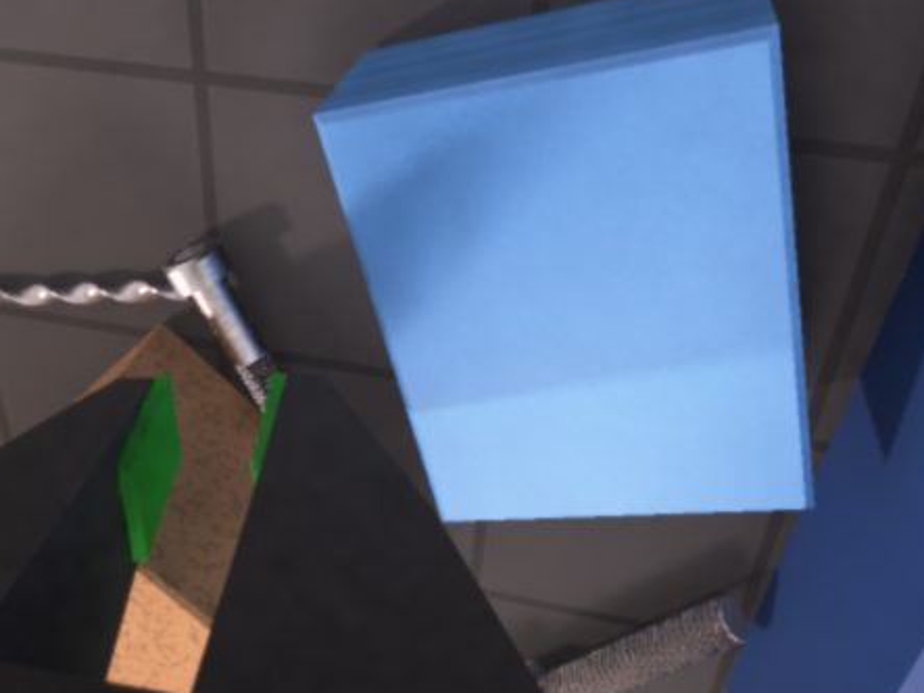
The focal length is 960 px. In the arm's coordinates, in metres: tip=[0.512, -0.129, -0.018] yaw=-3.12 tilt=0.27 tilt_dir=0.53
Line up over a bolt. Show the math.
Bolt: at (224, 312)
Spot straight below the gripper: (302, 289)
Error right in the image ≈ -0.010 m
Error up in the image ≈ -0.001 m
Image right, in the arm's axes = (cos(yaw), sin(yaw)) = (cos(-3.12), sin(-3.12)) = (-1.000, -0.022)
Image up, in the arm's axes = (-sin(yaw), cos(yaw)) = (0.022, -1.000)
Move = error right · image right + error up · image up = -0.010 · (-1.000, -0.022) + (-0.001) · (0.022, -1.000) = (0.010, 0.001) m
Target = tip + move = (0.512, -0.129) + (0.010, 0.001) = (0.522, -0.128) m
Length of the move = √(0.010² + 0.001²) = 0.010 m
Lined up before moving (within 0.02 m)? 0.010 < 0.02, so yes
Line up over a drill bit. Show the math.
Drill bit: at (3, 295)
Spot straight below the gripper: (302, 289)
Error right in the image ≈ -0.051 m
Error up in the image ≈ -0.005 m
Image right, in the arm's axes = (cos(yaw), sin(yaw)) = (cos(-3.12), sin(-3.12)) = (-1.000, -0.022)
Image up, in the arm's axes = (-sin(yaw), cos(yaw)) = (0.022, -1.000)
Move = error right · image right + error up · image up = -0.051 · (-1.000, -0.022) + (-0.005) · (0.022, -1.000) = (0.051, 0.006) m
Target = tip + move = (0.512, -0.129) + (0.051, 0.006) = (0.563, -0.123) m
Length of the move = √(0.051² + 0.006²) = 0.051 m
Lined up before moving (within 0.02 m)? 0.051 ≥ 0.02, so no
